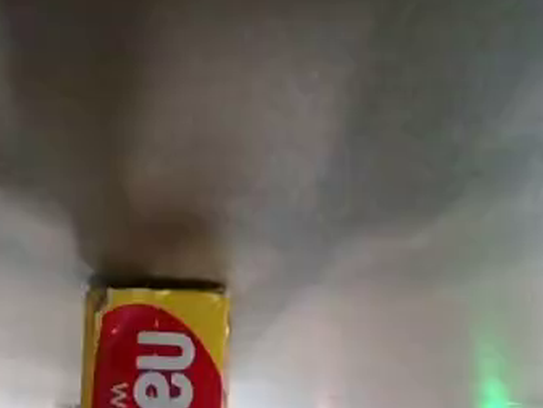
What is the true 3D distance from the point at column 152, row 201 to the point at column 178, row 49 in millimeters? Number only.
43
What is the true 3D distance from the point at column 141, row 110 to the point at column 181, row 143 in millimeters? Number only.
9
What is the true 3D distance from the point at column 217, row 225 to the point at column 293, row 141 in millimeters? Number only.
35
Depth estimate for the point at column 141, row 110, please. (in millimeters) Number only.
75
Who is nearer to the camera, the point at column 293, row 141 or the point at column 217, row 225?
point at column 293, row 141
